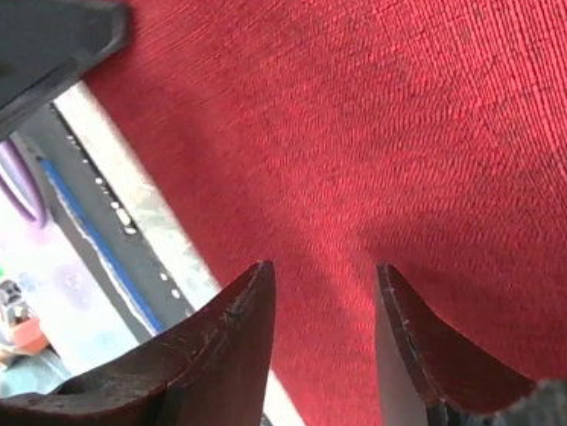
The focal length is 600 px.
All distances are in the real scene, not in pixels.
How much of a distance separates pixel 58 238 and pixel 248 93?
327mm

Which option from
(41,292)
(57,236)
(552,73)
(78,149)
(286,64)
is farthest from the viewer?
(41,292)

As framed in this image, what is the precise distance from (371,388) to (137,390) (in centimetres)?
12.6

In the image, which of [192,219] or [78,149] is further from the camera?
[78,149]

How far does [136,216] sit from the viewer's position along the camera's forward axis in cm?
31.2

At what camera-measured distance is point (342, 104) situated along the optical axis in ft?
0.45

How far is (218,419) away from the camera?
0.09m

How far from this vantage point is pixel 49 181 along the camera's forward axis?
1.266 ft

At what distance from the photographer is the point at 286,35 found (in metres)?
0.14

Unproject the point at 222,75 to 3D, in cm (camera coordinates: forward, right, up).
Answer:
(16.8, -1.7, 3.8)

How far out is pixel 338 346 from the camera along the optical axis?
18.9 cm

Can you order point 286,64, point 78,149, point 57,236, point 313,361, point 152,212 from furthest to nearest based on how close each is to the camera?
point 57,236 > point 78,149 > point 152,212 > point 313,361 > point 286,64

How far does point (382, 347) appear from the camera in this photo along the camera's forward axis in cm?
12.1

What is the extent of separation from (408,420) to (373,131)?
0.07 metres

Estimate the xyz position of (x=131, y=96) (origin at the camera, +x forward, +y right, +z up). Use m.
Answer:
(0.205, -0.050, 0.039)

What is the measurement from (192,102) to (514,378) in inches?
5.34

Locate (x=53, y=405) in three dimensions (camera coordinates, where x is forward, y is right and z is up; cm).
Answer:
(6.5, -2.4, -2.0)

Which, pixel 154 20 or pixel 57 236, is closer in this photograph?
pixel 154 20

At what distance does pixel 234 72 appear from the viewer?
0.16 metres

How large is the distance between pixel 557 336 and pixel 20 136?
0.36 meters

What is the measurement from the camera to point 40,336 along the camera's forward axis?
3.085 ft

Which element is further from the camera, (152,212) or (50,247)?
(50,247)

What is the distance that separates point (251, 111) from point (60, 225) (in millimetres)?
296
